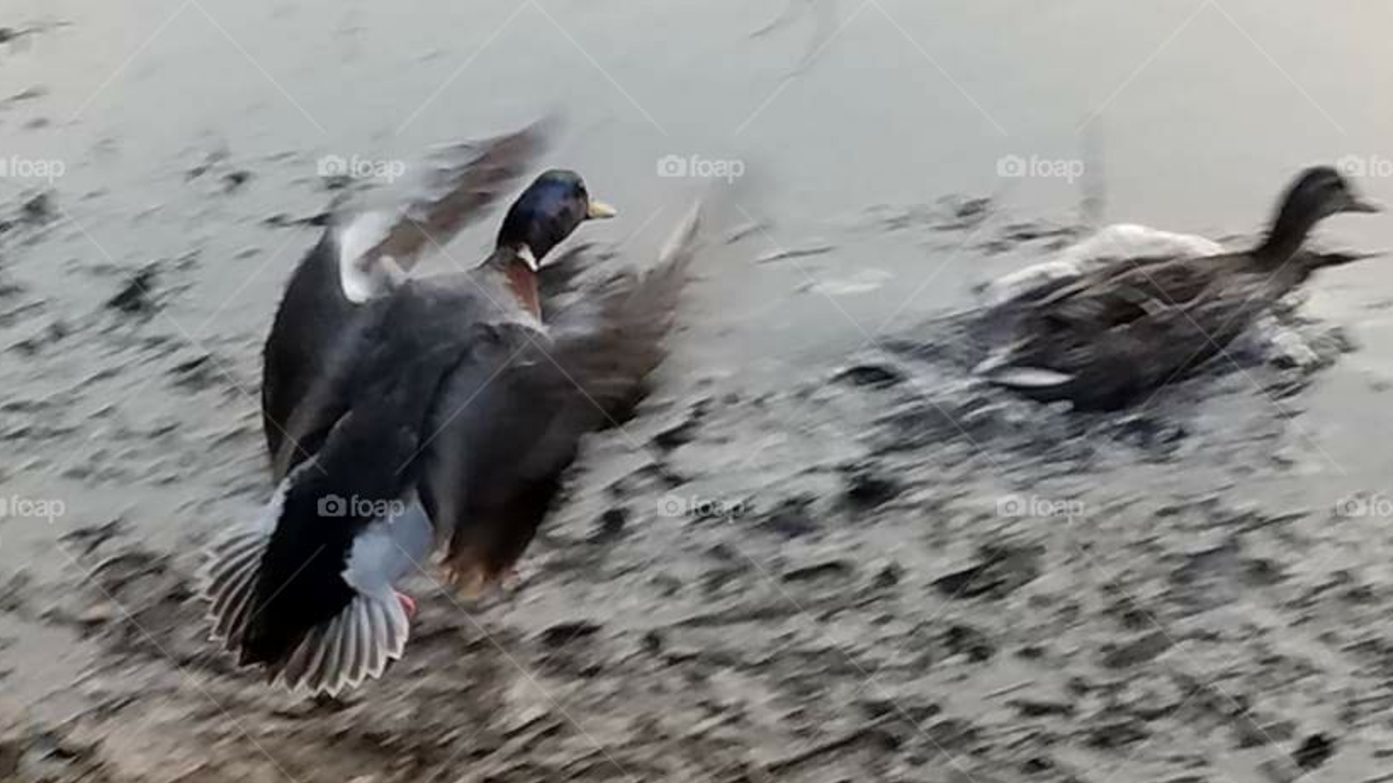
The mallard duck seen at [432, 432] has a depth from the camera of 6 ft.
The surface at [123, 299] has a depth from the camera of 6 ft.
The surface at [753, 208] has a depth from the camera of 6 ft.
